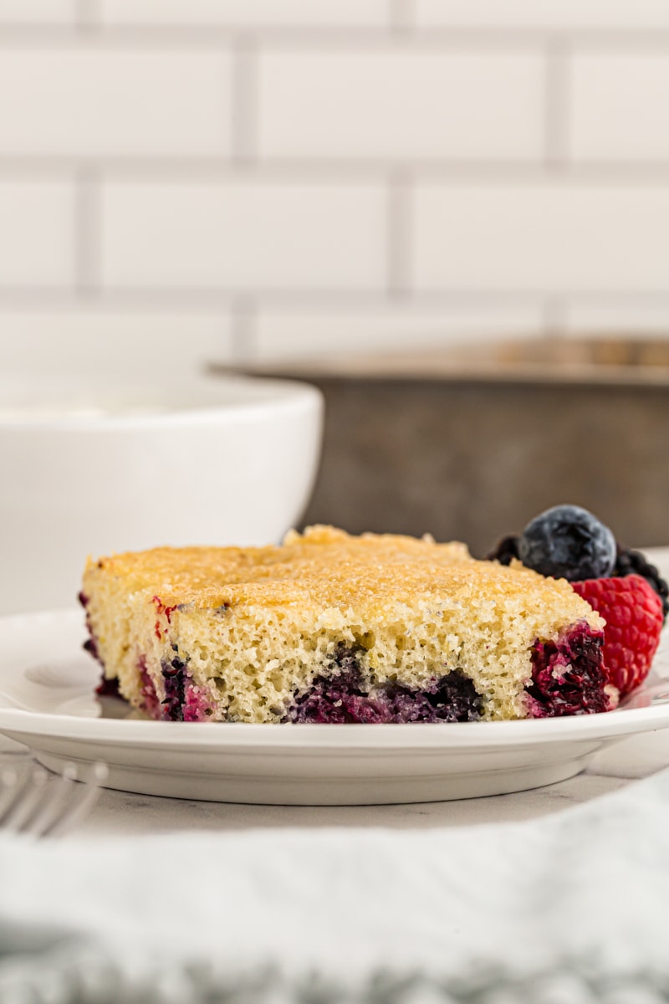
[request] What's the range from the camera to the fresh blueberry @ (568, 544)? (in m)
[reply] approx. 0.364 m
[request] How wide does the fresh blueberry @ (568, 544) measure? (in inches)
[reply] approx. 0.7 in
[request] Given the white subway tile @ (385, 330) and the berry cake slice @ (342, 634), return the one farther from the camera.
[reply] the white subway tile
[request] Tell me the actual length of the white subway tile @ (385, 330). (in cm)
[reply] approx. 14.8 cm
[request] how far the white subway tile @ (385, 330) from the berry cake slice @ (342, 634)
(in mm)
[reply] approx. 688 mm
